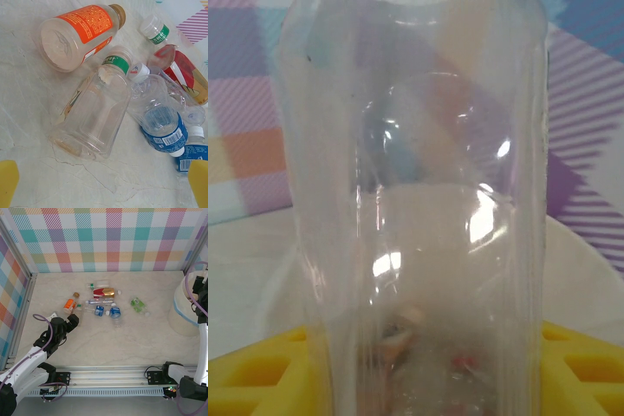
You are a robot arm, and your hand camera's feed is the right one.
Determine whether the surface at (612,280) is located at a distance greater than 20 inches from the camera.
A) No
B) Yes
A)
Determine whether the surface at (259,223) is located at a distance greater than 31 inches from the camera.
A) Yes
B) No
B)
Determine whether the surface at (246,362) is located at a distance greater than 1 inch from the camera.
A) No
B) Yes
B)
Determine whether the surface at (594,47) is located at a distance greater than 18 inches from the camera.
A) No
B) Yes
A)
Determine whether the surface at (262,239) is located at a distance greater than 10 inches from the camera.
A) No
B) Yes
B)
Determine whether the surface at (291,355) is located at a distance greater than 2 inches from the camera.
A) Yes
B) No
A)
